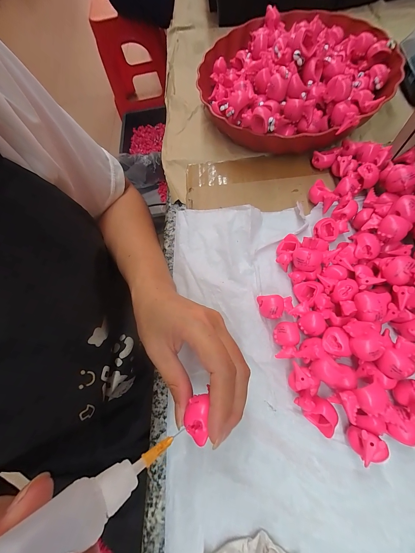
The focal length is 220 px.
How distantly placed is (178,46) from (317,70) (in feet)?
0.951

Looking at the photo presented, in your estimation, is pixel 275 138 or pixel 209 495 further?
pixel 275 138

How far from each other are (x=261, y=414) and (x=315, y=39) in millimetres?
370

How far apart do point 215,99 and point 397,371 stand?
352 mm

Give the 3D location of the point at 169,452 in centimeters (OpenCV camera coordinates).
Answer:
(-3.4, 15.7, 20.0)

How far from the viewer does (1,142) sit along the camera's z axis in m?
0.147

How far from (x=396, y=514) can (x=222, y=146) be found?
15.80 inches

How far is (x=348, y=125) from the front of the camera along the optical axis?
0.230 meters

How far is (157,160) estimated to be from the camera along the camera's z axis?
3.464 feet

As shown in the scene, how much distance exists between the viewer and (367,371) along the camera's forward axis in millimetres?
177

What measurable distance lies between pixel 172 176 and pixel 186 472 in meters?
0.329

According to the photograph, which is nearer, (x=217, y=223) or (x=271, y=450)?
(x=271, y=450)

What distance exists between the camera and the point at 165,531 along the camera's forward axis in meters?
0.183

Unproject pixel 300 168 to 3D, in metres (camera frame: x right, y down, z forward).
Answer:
(0.117, -0.136, 0.283)

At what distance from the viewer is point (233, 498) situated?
6.98 inches

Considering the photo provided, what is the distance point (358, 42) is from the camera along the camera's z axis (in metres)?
0.277

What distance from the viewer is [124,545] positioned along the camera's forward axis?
28.6cm

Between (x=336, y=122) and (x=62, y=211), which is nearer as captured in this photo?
(x=62, y=211)

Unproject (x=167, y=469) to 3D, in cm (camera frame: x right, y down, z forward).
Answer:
(-3.5, 17.0, 19.7)

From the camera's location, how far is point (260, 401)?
19.8cm

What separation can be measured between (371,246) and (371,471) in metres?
0.181
